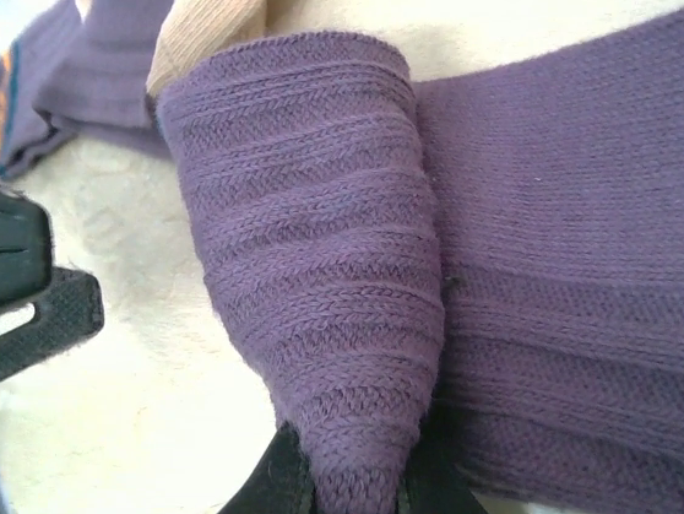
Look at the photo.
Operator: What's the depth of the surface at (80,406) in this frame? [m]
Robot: 0.200 m
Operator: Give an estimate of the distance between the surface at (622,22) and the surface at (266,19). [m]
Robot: 0.111 m
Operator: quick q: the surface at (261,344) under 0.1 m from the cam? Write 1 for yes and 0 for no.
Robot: 1
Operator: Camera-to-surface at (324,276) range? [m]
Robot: 0.079 m
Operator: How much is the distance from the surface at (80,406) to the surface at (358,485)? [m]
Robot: 0.178 m
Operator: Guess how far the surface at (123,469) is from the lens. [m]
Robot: 0.172 m
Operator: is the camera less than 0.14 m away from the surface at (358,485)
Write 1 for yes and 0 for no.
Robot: 1
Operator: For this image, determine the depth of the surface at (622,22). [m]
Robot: 0.089 m
